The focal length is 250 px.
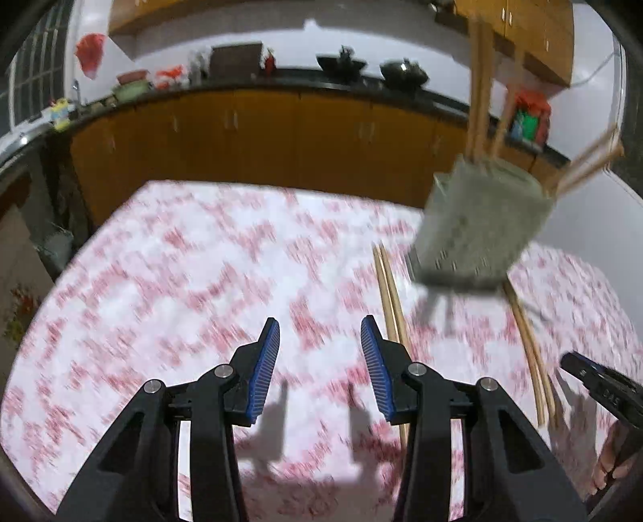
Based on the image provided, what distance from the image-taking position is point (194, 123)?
3.883 feet

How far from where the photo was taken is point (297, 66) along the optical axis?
4.476 feet

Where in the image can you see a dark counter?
[281,76]

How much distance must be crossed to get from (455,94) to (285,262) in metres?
1.996

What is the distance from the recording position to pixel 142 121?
44.62 inches

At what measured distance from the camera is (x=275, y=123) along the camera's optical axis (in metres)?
1.196

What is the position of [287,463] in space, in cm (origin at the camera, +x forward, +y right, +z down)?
(12.1, -2.2, 13.2)

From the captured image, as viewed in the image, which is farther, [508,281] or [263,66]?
[263,66]

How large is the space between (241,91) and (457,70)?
5.090 feet

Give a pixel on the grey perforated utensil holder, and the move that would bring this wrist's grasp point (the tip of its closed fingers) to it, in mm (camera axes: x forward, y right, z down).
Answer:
[478,225], offset (66, 148, -68)

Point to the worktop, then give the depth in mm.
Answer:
[169,281], 217 mm

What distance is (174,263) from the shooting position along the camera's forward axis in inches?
9.30

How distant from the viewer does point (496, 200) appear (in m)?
0.174

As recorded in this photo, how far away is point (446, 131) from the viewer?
112.4 centimetres

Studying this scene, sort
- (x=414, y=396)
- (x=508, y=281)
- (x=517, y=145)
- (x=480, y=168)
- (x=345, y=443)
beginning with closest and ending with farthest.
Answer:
(x=414, y=396), (x=345, y=443), (x=480, y=168), (x=508, y=281), (x=517, y=145)

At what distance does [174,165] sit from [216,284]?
1598 mm

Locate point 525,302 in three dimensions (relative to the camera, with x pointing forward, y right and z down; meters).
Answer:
(0.253, 0.282, 0.058)

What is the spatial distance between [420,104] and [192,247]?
1323 mm

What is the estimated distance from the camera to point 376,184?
1.406 m

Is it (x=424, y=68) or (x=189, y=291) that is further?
(x=424, y=68)
